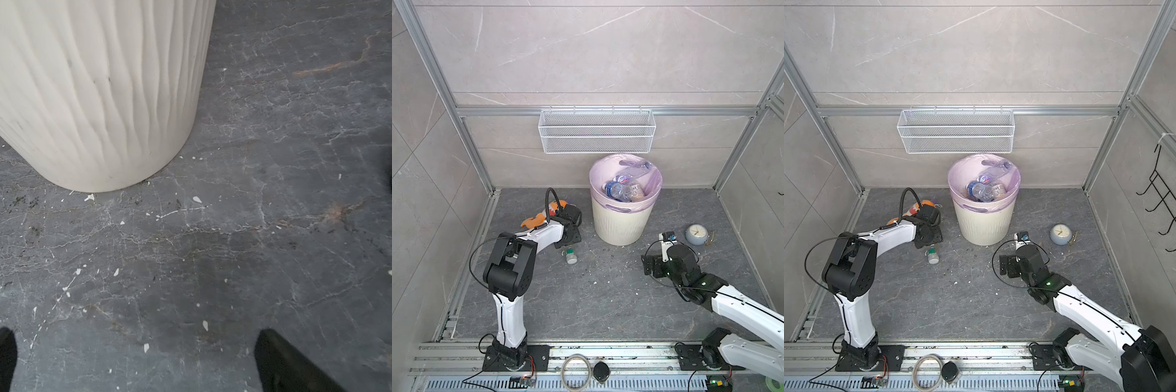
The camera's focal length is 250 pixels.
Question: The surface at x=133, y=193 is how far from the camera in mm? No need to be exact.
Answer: 249 millimeters

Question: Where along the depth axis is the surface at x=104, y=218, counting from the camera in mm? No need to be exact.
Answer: 235 millimeters

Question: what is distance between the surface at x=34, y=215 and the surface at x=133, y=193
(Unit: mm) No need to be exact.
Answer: 108 millimeters

